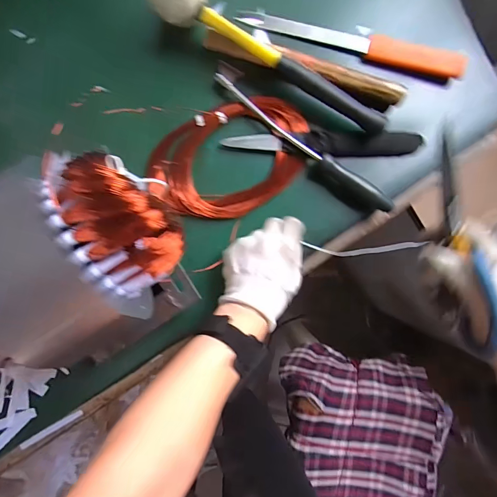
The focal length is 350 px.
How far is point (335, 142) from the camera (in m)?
0.389
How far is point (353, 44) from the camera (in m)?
0.393
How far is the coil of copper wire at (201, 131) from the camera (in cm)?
40.1
